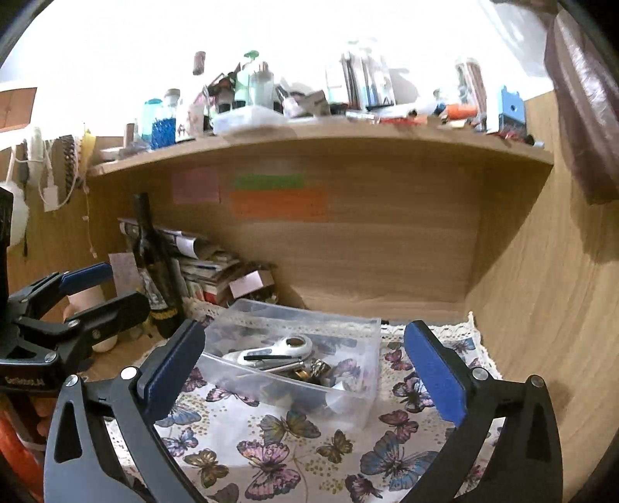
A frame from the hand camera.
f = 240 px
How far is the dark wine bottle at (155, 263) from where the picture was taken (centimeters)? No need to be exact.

38 cm

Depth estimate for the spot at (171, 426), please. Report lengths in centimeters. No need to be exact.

23 cm

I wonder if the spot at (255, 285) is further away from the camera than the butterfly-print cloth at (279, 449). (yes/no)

yes

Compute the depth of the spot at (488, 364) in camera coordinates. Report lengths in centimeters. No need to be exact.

27 cm

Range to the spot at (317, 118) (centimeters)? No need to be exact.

22 cm

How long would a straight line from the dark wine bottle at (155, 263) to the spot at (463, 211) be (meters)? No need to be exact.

0.59 m

